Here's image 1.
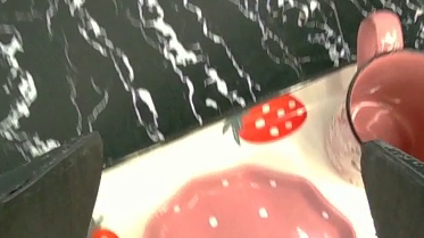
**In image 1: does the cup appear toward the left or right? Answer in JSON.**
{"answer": "right"}

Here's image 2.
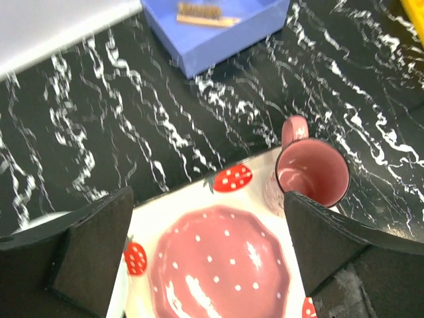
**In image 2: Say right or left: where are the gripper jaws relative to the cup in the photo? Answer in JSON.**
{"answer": "left"}

